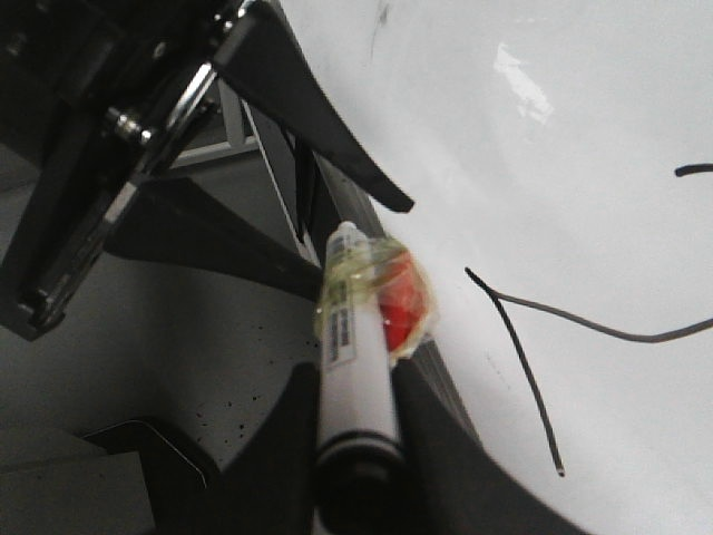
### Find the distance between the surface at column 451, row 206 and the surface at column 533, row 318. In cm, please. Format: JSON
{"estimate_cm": 6}

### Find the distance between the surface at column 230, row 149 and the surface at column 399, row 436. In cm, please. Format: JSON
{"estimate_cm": 126}

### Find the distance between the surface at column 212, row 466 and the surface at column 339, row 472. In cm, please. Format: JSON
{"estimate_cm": 103}

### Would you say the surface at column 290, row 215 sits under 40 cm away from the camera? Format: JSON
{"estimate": false}

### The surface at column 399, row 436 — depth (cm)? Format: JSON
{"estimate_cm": 9}

